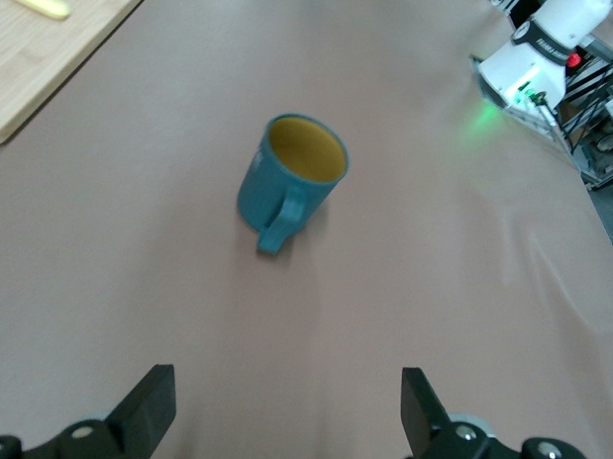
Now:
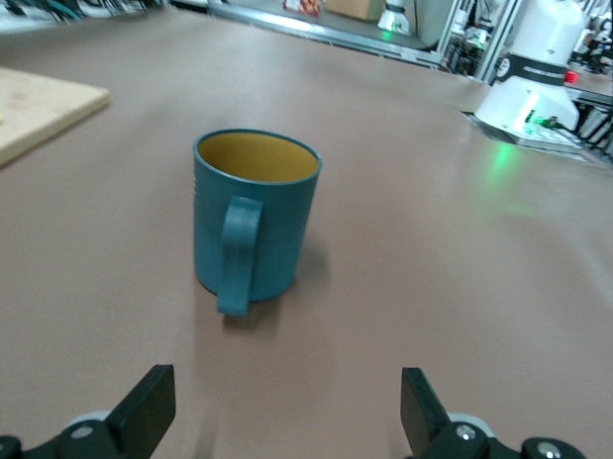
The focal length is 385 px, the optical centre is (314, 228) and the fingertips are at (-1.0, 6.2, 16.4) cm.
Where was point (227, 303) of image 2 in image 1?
[266, 247]
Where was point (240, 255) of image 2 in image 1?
[285, 228]
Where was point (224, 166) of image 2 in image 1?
[283, 155]
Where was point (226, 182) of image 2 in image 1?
[285, 176]
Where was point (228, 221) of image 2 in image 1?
[282, 214]
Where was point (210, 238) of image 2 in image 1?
[260, 199]
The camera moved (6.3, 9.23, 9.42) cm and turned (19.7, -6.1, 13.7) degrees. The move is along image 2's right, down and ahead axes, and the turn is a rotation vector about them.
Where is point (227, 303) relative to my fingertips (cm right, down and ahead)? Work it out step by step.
Match in image 1: (266, 247)
Lens distortion: small
Corrected for the turn = (266, 247) rotated by (-19.7, 6.1, -13.7) degrees = (328, 393)
Disparity in x = 328 − 227 = 101 px
Pixels from centre = 328 − 314 = 14 px
Depth = (focal length × move right − pixels from centre × move ahead) / disparity = (385 × 6.3 − 14 × 9.42) / 101 = (2425.5 − 131.88) / 101 = 2293.62 / 101 = 22.7 cm
Right of the camera = (x − centre x) × depth / focal length = (227 − 314) × 22.7 / 385 = -5.1 cm
Down from the camera = (y − centre y) × depth / focal length = (303 − 228) × 22.7 / 385 = 4.4 cm
Offset = (right, down, depth) − fingertips = (-5.1, 4.4, 22.7) − (-1.0, 6.2, 16.4) = (-4.1, -1.8, 6.3) cm
Between the fingers? no
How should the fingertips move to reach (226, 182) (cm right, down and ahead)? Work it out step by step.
Match in image 1: (285, 176)
Lens distortion: small
Corrected for the turn = (285, 176) rotated by (-19.7, 6.1, -13.7) degrees = (330, 312)
Disparity in y = 312 − 182 = 130 px
Pixels from centre = 312 − 228 = 84 px
Depth = (focal length × move down − pixels from centre × move ahead) / disparity = (385 × 9.23 − 84 × 9.42) / 130 = (3553.55 − 791.28) / 130 = 2762.27 / 130 = 21.2 cm
Right of the camera = (x − centre x) × depth / focal length = (226 − 314) × 21.2 / 385 = -4.8 cm
Down from the camera = (y − centre y) × depth / focal length = (182 − 228) × 21.2 / 385 = -2.5 cm
Offset = (right, down, depth) − fingertips = (-4.8, -2.5, 21.2) − (-1.0, 6.2, 16.4) = (-3.8, -8.7, 4.8) cm
Between the fingers? no
